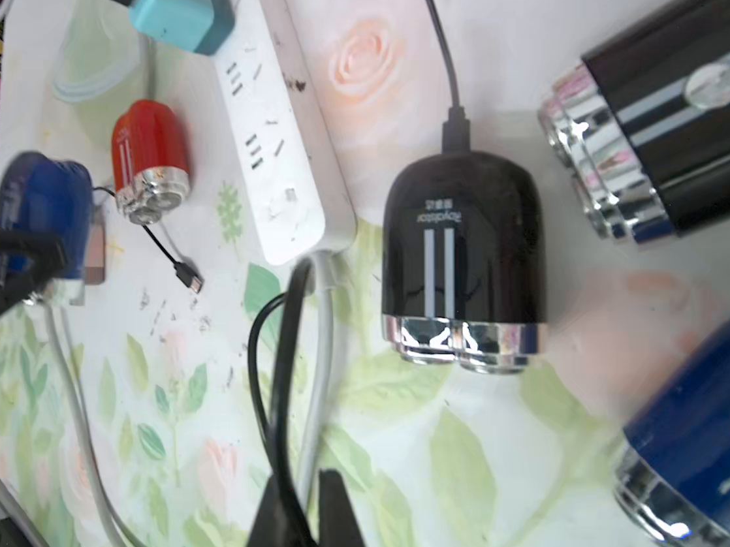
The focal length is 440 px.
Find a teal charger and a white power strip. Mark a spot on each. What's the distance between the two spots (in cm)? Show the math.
Teal charger: at (177, 8), depth: about 20.9 cm
White power strip: at (295, 185), depth: about 20.1 cm
Gap across the image: about 9.7 cm
Depth gap = 20.9 - 20.1 = 0.8 cm
Distance = sqrt(gap across the image^2 + depth gap^2) = sqrt(9.7^2 + 0.8^2) = 9.7 cm
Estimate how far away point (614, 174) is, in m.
0.120
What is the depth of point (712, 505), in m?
0.103
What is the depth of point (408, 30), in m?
0.194
